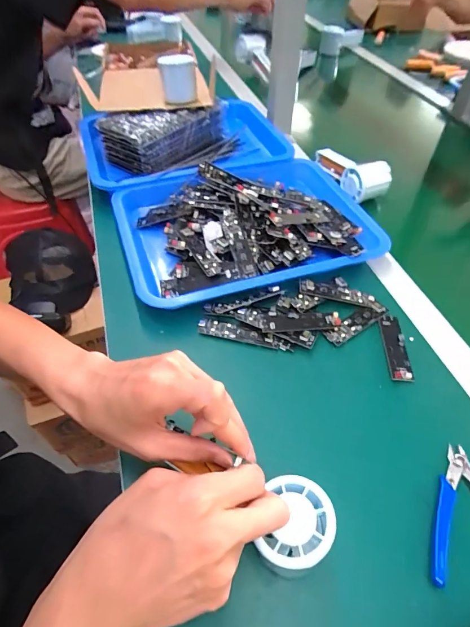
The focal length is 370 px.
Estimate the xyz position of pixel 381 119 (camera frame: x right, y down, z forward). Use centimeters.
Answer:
(46.4, -61.1, 120.0)

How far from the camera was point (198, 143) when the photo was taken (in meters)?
0.661

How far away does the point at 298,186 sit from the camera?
0.628 meters

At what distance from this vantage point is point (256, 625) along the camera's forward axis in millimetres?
252

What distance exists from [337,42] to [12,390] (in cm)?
146.9

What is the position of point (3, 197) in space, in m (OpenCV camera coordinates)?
(-0.683, -0.340, 1.142)

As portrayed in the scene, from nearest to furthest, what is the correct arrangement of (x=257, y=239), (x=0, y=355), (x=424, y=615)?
1. (x=424, y=615)
2. (x=0, y=355)
3. (x=257, y=239)

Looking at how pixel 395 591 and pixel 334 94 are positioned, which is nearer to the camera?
pixel 395 591

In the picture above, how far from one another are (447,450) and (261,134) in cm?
63.5

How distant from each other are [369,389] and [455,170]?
0.991m

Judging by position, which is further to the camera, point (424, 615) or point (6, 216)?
point (6, 216)

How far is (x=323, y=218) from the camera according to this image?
52.9 centimetres

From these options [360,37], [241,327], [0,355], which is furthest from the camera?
[360,37]

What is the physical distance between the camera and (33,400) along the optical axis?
0.777 meters

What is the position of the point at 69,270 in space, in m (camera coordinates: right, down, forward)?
(-0.363, -0.092, 0.837)

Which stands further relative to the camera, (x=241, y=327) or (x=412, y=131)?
(x=412, y=131)

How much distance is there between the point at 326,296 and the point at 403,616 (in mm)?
308

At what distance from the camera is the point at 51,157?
1.061m

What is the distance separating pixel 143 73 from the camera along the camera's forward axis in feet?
2.760

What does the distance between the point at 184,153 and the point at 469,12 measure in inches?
52.34

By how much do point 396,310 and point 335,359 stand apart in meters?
0.115

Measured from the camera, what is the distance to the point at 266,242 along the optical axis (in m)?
0.474

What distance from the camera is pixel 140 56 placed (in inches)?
33.56
